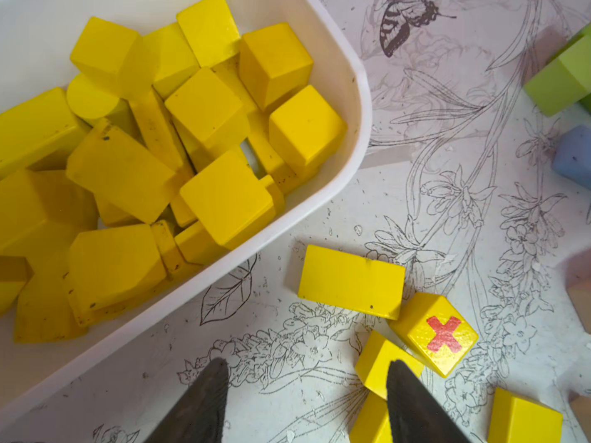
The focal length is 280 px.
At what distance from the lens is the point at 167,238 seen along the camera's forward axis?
0.152 m

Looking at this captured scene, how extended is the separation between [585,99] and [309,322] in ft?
0.826

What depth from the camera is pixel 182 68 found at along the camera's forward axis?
16.7cm

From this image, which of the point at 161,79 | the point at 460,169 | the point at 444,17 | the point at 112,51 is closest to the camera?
the point at 112,51

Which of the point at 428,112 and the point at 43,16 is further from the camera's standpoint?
the point at 428,112

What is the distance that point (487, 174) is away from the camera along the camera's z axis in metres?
0.190

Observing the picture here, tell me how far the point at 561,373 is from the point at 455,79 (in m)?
0.198

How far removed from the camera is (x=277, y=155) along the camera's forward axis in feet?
0.565

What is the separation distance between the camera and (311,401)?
0.167 metres

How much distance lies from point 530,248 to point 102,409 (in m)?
0.282

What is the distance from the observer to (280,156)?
0.559ft

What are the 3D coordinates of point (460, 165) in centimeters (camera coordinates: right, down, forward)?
(11.7, -3.7, 19.1)

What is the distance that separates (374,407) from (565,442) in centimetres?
12.4

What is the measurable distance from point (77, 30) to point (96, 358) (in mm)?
165

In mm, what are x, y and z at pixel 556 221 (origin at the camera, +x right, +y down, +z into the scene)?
(181, 0, 184)

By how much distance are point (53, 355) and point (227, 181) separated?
5.13 inches

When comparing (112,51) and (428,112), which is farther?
(428,112)

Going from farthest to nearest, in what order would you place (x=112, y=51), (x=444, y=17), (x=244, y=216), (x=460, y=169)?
(x=444, y=17), (x=460, y=169), (x=112, y=51), (x=244, y=216)

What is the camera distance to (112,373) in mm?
171

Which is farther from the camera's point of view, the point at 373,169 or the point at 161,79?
the point at 373,169

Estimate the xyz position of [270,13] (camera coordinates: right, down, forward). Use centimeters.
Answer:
(-1.5, -11.7, 16.8)

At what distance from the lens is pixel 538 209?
0.610 feet

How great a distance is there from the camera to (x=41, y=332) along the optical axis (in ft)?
0.519
